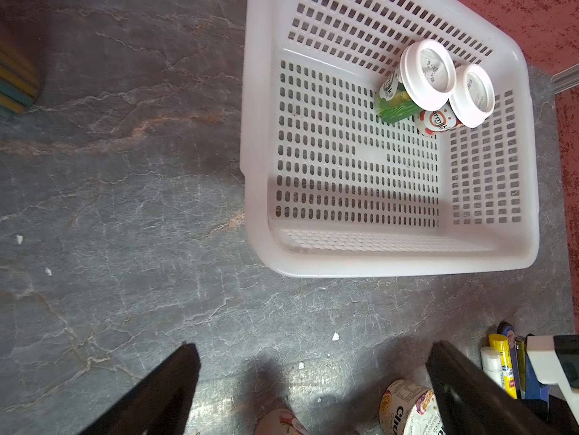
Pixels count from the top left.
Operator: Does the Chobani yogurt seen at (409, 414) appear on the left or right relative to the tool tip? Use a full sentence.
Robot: In the photo, the Chobani yogurt seen at (409, 414) is found to the right of the gripper.
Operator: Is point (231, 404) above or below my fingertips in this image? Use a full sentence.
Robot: Point (231, 404) appears below the fingertips in the image.
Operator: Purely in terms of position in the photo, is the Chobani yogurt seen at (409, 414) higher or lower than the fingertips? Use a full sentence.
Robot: In the photo, the Chobani yogurt seen at (409, 414) appears lower than the fingertips.
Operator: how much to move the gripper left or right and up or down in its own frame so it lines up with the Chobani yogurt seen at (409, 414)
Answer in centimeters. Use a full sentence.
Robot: The in-plane displacement from the gripper axis to the Chobani yogurt seen at (409, 414) amounts to 10.3 cm right and 20.9 cm down.
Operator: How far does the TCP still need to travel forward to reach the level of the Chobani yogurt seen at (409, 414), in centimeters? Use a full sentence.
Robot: The approach-axis offset between the TCP and the Chobani yogurt seen at (409, 414) is 8.1 cm.
